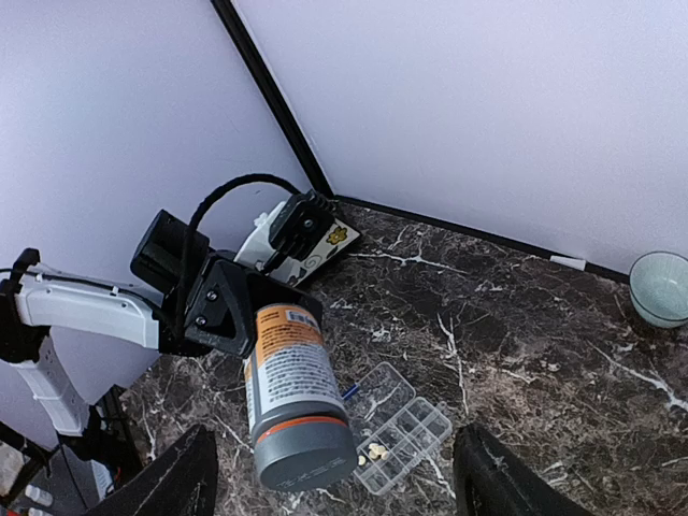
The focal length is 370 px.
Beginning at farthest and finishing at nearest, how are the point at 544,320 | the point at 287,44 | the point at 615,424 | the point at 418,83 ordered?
the point at 287,44 > the point at 418,83 > the point at 544,320 > the point at 615,424

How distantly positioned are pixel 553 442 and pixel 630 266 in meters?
0.294

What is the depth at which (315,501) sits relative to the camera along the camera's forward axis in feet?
1.309

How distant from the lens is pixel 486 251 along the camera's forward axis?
0.586 m

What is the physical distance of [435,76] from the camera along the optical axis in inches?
19.01

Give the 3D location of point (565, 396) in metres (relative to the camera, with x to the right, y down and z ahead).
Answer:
(0.281, 0.166, 0.363)

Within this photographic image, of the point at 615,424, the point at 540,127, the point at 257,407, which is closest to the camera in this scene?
the point at 257,407

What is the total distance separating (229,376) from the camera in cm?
61.8

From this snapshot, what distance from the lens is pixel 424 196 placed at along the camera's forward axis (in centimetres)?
70.8

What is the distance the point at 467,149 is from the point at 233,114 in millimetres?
517

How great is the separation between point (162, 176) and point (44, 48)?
377 millimetres

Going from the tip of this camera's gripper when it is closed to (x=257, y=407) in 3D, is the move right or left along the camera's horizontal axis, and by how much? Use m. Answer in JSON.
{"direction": "left", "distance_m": 0.039}

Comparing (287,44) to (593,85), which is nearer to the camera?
(593,85)

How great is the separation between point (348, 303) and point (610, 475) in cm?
48.1

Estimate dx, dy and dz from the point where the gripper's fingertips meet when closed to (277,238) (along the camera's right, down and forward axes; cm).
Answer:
(-4.3, -6.8, 18.8)

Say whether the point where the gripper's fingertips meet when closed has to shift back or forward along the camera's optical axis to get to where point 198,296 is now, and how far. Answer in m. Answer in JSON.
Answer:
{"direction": "forward", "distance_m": 0.171}

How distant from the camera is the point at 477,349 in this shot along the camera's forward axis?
18.38 inches

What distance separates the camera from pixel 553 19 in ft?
0.981

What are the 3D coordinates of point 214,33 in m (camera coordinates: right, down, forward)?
(-0.261, -0.493, 0.676)

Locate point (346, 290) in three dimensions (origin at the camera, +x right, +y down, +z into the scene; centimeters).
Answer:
(2.3, 5.7, 65.9)

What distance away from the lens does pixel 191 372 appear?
668 mm

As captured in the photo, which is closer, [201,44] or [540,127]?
[540,127]

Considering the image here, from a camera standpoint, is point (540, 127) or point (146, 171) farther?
point (146, 171)

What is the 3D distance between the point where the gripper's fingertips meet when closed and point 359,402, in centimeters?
42.1

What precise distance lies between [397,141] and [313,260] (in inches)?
11.28

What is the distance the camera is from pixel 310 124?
815mm

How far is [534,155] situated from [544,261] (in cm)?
16.9
